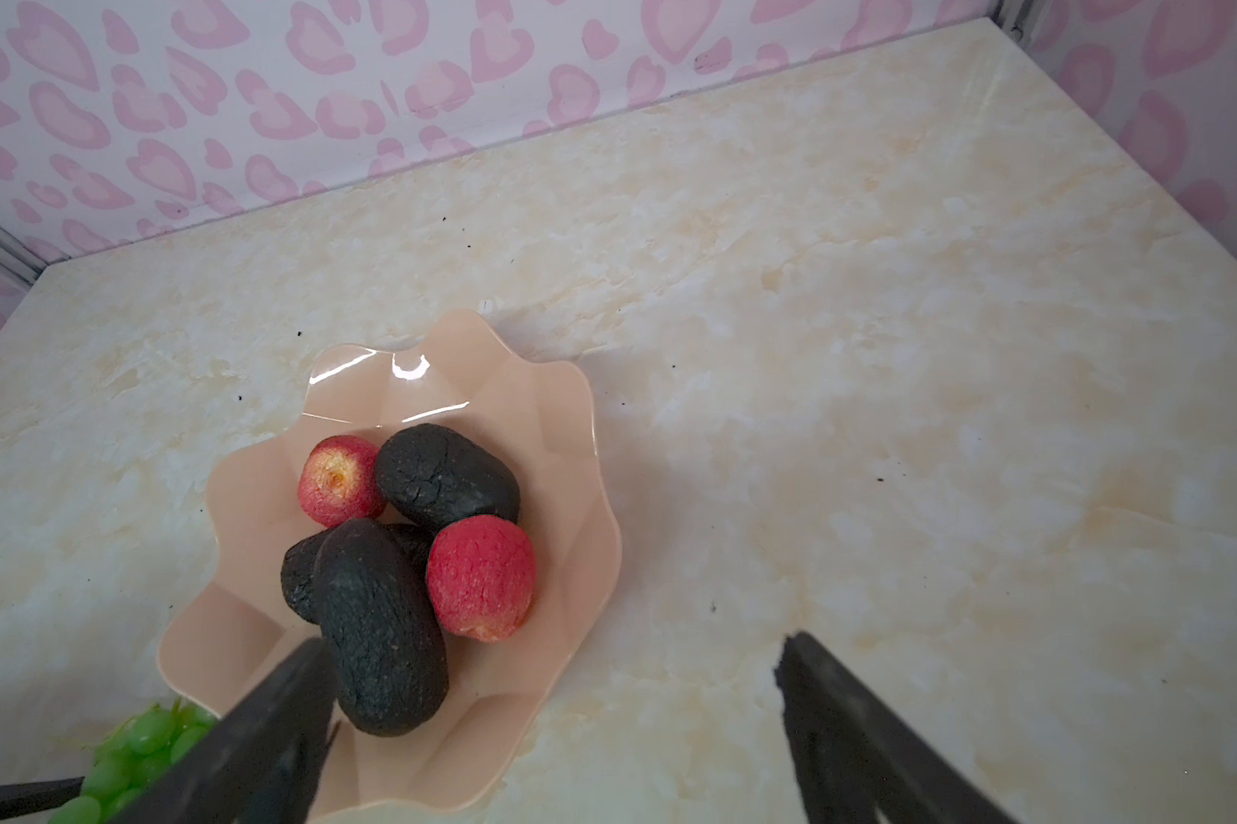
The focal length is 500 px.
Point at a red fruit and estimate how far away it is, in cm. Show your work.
Location: (484, 560)
Edge pixels: (428, 563), (533, 589)
Size in pixels = sqrt((533 - 428)^2 + (589 - 563)^2) = 108 px
Physical size ≈ 5.2 cm
Distance from the camera = focal length * physical size / size in pixels = 500 * 5.2 / 108 = 24.1 cm
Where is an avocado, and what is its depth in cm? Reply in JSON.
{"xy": [444, 483], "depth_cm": 28.1}
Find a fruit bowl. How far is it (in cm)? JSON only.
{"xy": [519, 405], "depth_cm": 31.6}
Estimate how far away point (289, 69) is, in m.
0.520
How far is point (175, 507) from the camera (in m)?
0.395
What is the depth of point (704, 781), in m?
0.228
